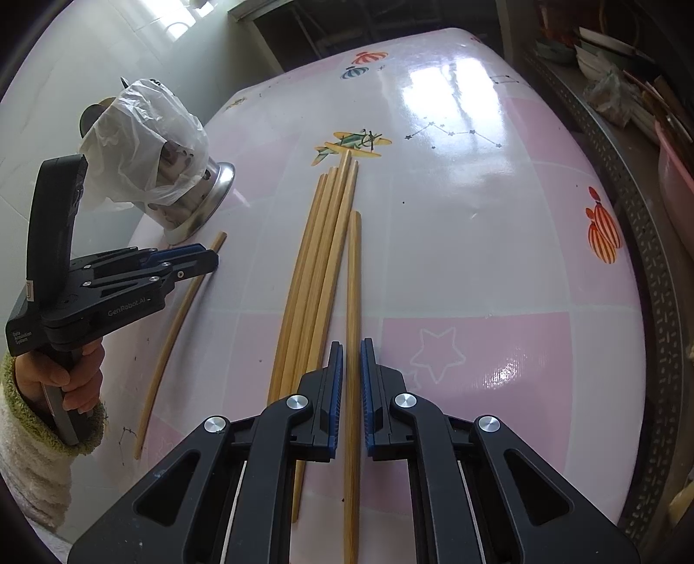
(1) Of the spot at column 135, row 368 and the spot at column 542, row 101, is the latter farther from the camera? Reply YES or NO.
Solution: NO.
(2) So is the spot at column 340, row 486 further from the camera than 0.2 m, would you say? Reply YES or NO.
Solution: NO.
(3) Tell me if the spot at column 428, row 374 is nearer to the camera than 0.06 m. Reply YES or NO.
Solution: NO.
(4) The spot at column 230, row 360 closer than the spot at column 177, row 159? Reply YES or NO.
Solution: YES.
